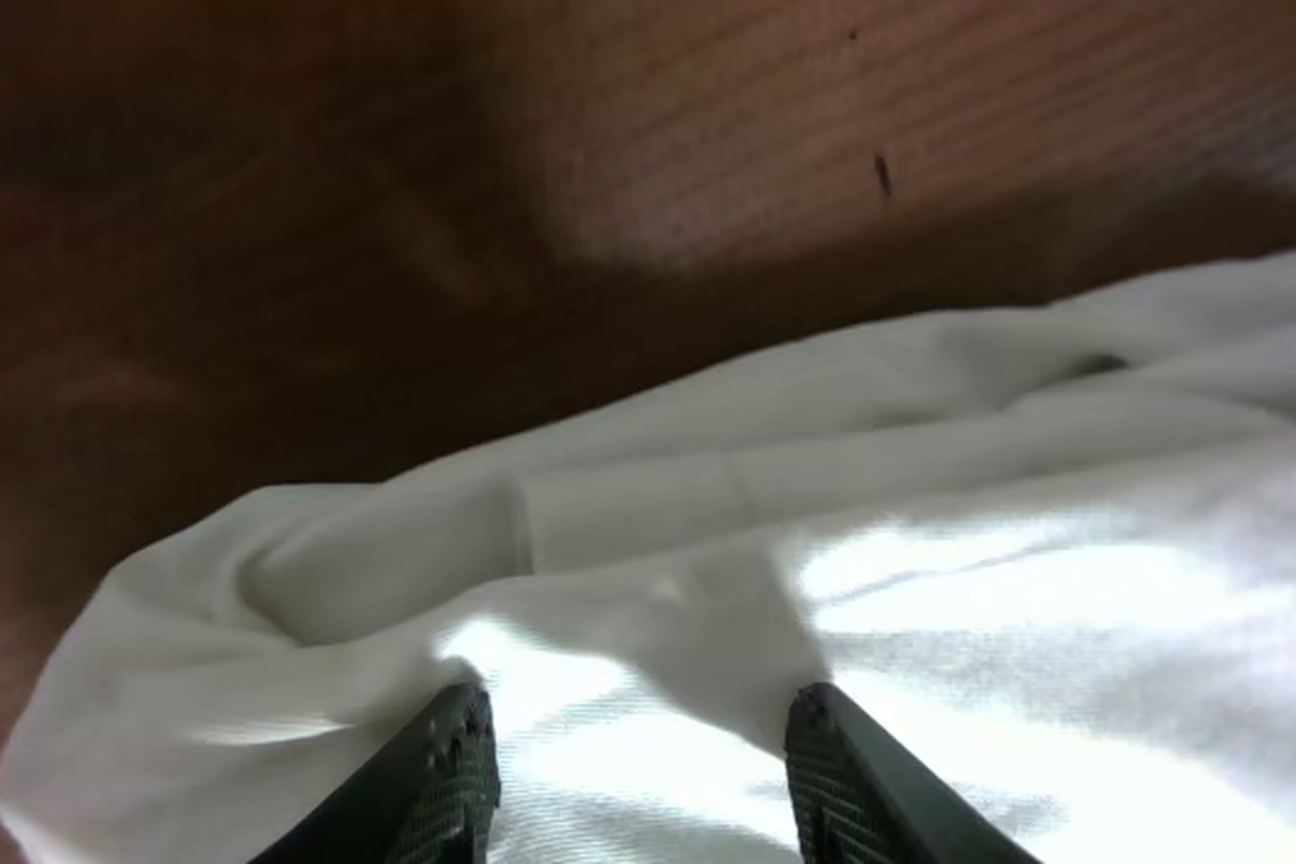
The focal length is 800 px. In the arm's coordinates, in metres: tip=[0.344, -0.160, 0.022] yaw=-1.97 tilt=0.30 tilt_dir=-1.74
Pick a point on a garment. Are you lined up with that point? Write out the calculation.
Garment: pixel (1034, 519)
Where the gripper would land: (621, 688)
Offset right in the picture ~ 0.057 m
Offset up in the picture ~ 0.017 m
Picture right, in the arm's axes = (cos(yaw), sin(yaw)) = (cos(-1.97), sin(-1.97)) = (-0.389, -0.921)
Picture up, in the arm's axes = (-sin(yaw), cos(yaw)) = (0.921, -0.389)
Move = offset right * picture right + offset up * picture up = 0.057 * (-0.389, -0.921) + 0.017 * (0.921, -0.389) = (-0.007, -0.059) m
Goal = tip + move = (0.344, -0.160) + (-0.007, -0.059) = (0.337, -0.219) m
Length of the move = sqrt((-0.007)**2 + (-0.059)**2) = 0.059 m
Lined up (within 0.02 m)? 0.059 >= 0.02, so no
